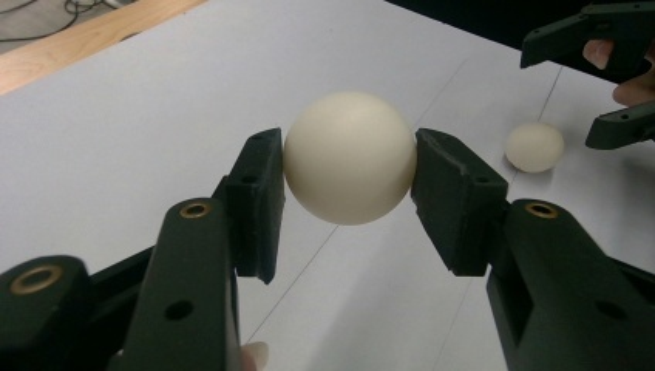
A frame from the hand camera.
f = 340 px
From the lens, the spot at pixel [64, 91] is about 29 cm away.
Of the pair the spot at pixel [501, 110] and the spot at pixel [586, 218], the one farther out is the spot at pixel [501, 110].
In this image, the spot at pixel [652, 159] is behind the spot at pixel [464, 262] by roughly 21 cm.
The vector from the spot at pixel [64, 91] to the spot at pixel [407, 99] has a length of 31 cm.
